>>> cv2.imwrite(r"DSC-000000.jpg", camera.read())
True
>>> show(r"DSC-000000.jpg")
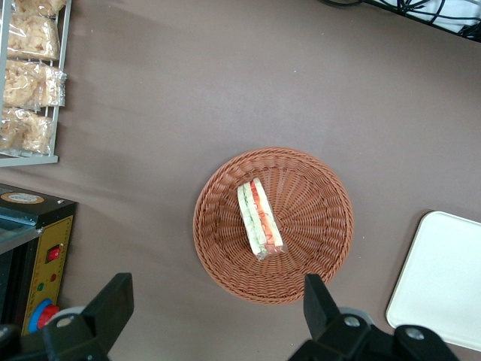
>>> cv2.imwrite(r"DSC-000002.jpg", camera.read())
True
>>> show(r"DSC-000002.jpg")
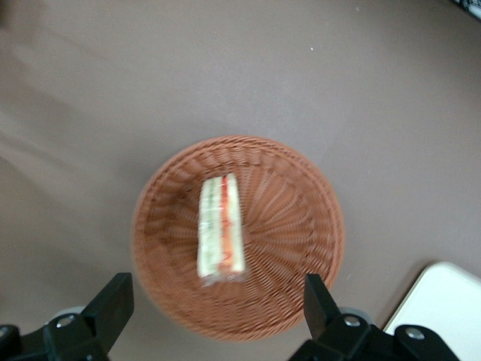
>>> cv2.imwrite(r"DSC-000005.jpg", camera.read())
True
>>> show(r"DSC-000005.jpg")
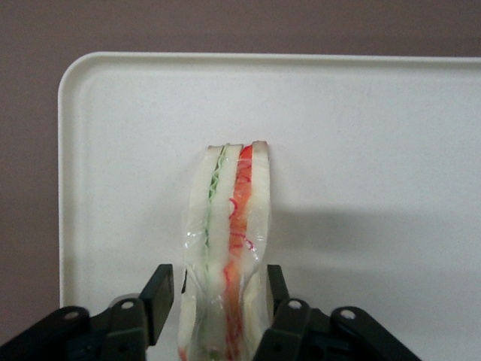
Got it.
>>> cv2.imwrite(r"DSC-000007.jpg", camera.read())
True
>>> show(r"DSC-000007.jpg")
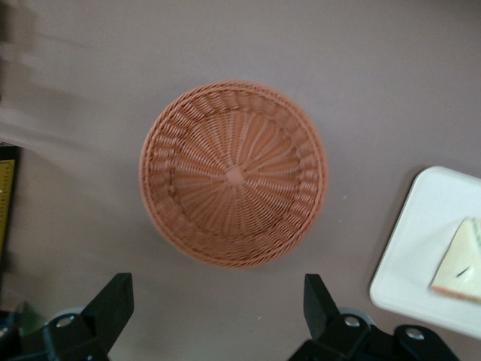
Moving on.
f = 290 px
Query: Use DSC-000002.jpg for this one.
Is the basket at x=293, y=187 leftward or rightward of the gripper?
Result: Right.
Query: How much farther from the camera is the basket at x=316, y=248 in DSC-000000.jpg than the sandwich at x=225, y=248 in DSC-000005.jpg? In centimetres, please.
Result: 41.1cm.
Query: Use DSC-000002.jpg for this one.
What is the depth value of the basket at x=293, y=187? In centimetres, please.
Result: 43.5cm.
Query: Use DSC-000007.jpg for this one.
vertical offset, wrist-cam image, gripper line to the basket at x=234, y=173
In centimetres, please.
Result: Up 1.6cm.
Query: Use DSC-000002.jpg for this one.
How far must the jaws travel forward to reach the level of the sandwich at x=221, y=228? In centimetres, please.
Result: 18.5cm.
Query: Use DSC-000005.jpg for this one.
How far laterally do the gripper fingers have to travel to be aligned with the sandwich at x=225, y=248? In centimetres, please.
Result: Right 0.3cm.
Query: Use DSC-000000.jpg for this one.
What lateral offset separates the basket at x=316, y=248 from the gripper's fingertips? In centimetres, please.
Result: Right 16.0cm.
